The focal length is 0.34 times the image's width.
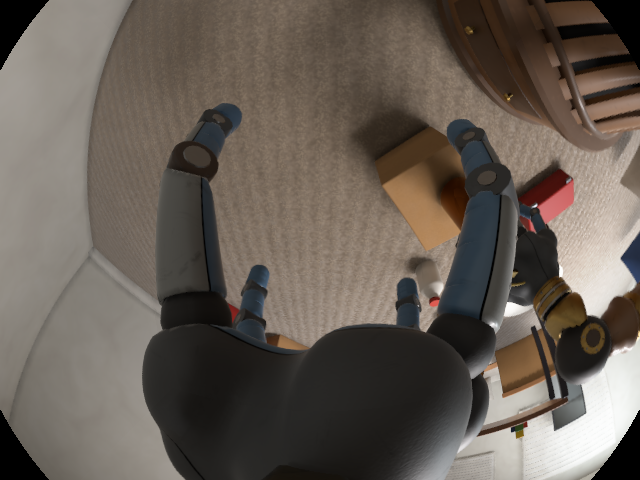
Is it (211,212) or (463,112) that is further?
(463,112)

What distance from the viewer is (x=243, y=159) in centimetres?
62.9

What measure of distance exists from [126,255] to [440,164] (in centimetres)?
181.5

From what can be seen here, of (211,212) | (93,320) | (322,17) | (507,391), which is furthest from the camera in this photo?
(507,391)

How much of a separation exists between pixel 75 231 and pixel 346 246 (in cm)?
178.1

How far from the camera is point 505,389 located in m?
1.179

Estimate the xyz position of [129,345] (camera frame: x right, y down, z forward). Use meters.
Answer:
(-1.554, 0.861, 1.145)

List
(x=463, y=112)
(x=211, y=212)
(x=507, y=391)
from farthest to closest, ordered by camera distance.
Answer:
1. (x=507, y=391)
2. (x=463, y=112)
3. (x=211, y=212)

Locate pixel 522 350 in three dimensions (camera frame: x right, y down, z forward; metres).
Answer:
(1.995, 1.089, 1.282)

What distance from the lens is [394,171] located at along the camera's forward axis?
46.7cm

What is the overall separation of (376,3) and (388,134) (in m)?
0.377

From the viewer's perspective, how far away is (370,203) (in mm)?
685

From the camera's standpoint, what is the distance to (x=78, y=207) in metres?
0.747

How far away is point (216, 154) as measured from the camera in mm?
89

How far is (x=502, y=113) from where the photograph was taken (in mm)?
405

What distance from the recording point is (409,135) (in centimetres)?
52.2

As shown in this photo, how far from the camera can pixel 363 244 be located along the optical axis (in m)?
0.802

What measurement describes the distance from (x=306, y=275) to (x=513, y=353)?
2243 mm

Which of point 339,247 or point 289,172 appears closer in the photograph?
point 289,172

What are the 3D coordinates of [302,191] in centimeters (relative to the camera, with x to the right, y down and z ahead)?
(-5.6, -15.5, 68.6)

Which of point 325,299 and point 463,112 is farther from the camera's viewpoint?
point 325,299

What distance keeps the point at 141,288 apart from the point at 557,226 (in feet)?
9.309

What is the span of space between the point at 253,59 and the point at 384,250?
2.543ft
